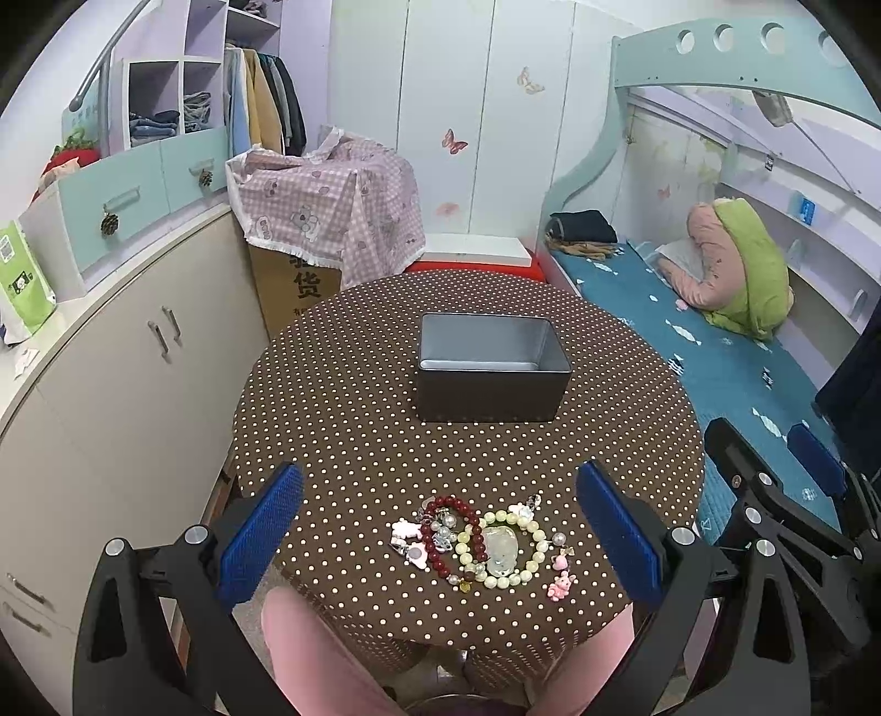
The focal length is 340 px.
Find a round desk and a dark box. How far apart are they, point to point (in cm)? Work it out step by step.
Round desk: at (352, 429), depth ~ 32.2 cm
Dark box: at (492, 375), depth ~ 29.6 cm
Gap in the image plane ~ 14.2 cm
Depth gap = 32.2 - 29.6 = 2.6 cm
Straight-line distance = sqrt(gap in the image plane**2 + depth gap**2) = sqrt(14.2**2 + 2.6**2) = 14.4 cm
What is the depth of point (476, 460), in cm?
30.3
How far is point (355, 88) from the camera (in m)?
1.168
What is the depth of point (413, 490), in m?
0.277
